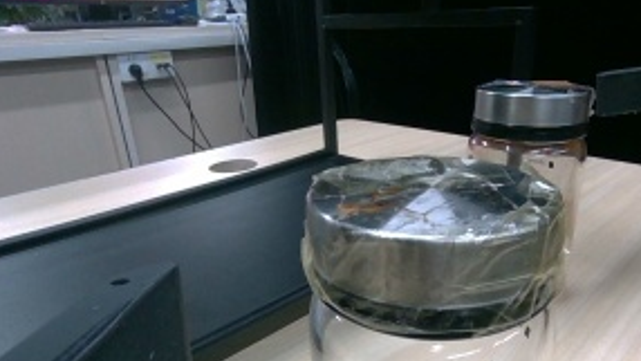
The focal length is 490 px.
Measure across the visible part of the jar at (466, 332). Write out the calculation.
Physical size ≈ 5.5 cm
Opposite edges: (312, 332), (550, 332)
Size in the image = 550 - 312 = 238 px
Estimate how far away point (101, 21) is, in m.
1.672
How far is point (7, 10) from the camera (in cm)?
153.1
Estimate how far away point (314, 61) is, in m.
1.455
